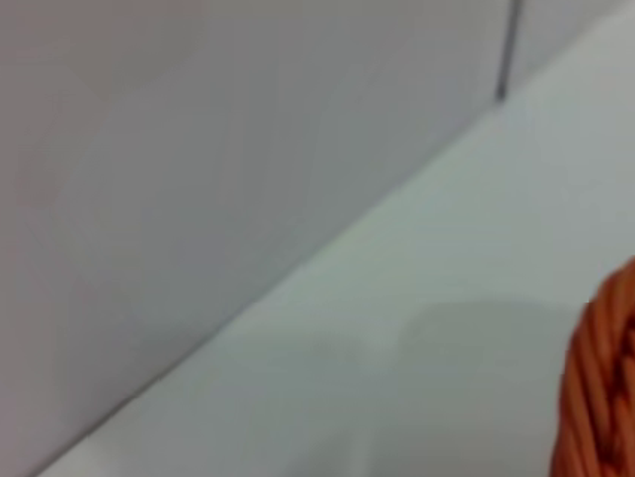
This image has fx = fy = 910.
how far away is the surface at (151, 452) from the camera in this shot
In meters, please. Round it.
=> Roughly 0.34 m.
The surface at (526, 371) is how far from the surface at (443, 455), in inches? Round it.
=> About 2 in.
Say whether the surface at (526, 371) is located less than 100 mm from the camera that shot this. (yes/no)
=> no
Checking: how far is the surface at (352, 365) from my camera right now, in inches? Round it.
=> I'd estimate 14 in.
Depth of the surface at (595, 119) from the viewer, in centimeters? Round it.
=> It's roughly 40 cm from the lens.
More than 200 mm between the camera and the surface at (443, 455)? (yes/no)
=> yes
